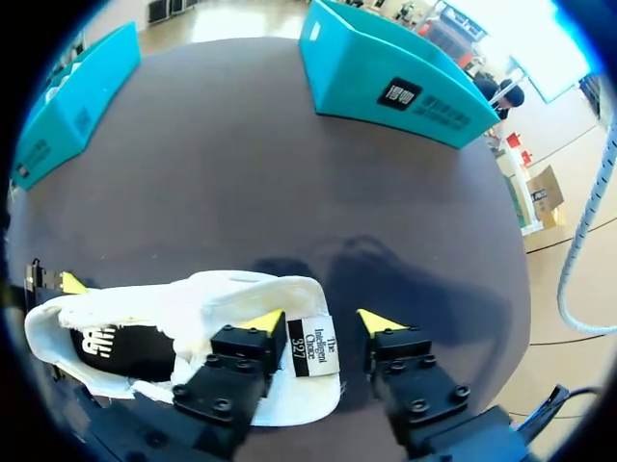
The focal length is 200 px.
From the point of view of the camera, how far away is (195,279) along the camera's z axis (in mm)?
152

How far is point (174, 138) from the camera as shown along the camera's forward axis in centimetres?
18.3

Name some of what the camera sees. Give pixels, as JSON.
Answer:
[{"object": "tongue", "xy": [307, 339]}]

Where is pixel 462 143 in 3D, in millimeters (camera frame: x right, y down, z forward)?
(319, -211, 346)

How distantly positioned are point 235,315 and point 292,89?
31.4cm

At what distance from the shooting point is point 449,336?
228 mm

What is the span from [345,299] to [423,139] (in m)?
0.328

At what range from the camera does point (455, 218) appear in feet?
0.950

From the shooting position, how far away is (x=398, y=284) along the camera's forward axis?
22.3 cm

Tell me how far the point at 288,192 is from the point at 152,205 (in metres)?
0.155

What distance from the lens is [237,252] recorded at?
179mm

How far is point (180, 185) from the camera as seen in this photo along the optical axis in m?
0.175

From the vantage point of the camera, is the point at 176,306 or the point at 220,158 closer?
the point at 176,306

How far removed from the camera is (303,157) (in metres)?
0.227

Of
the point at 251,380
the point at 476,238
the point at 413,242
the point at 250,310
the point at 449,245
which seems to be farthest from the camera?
the point at 476,238

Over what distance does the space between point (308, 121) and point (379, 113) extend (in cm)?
11.2

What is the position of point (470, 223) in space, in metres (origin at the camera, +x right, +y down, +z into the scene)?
(0.276, -0.024, 0.304)

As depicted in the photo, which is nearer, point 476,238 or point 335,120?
point 335,120
